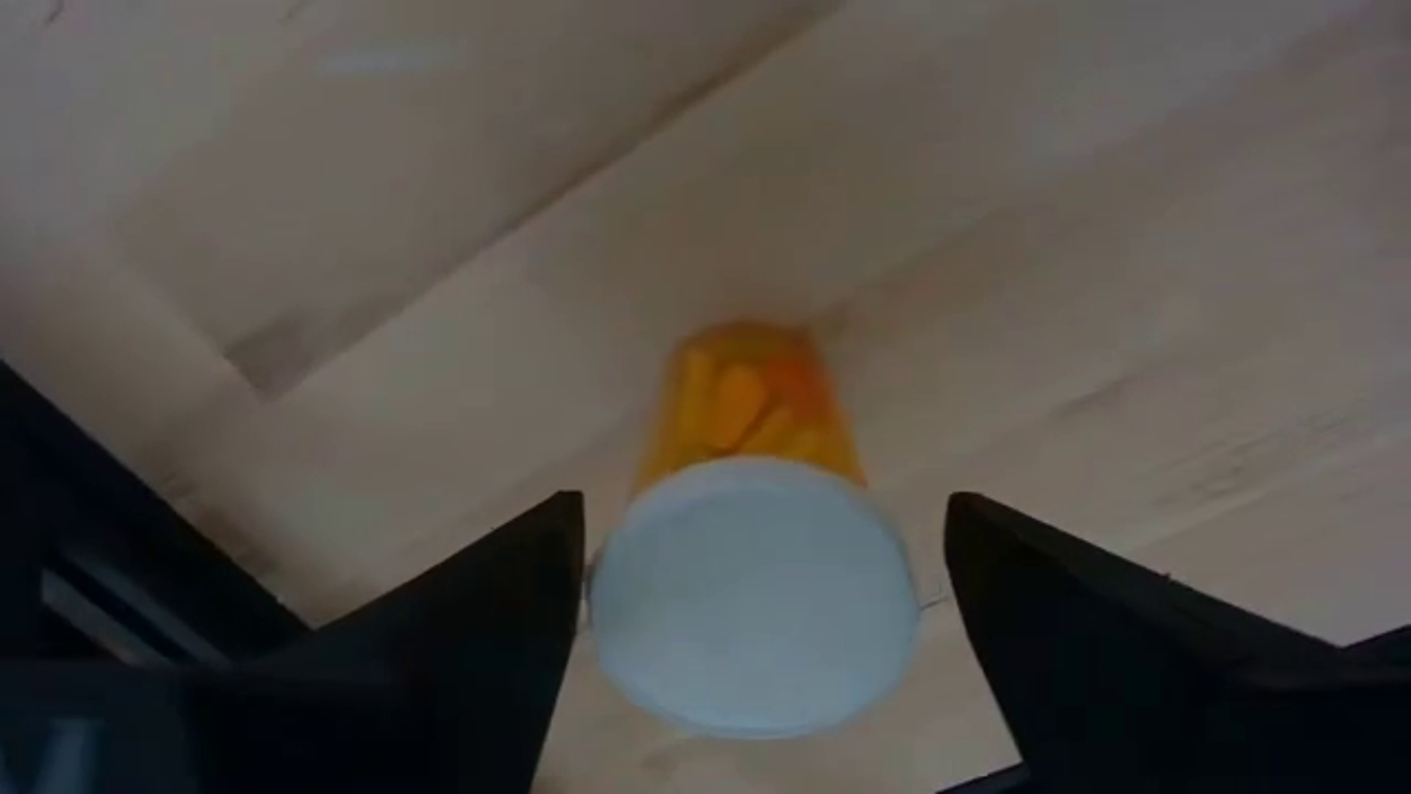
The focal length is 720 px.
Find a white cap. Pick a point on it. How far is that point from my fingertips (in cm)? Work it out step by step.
Where the fingertips would meet: pixel (777, 529), depth: about 11.0 cm
White cap: pixel (752, 594), depth: about 9.5 cm
Ahead = object depth - fingertip depth = 9.5 - 11.0 = -1.5 cm
Right of the fingertips: about -0.4 cm
Down from the fingertips: about 0.6 cm
Straight-line distance = sqrt(ahead^2 + right^2 + down^2) = sqrt((-1.5)^2 + (-0.4)^2 + 0.6^2) = 1.7 cm
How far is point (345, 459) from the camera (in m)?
0.17
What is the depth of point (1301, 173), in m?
0.13
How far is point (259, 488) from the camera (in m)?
0.17
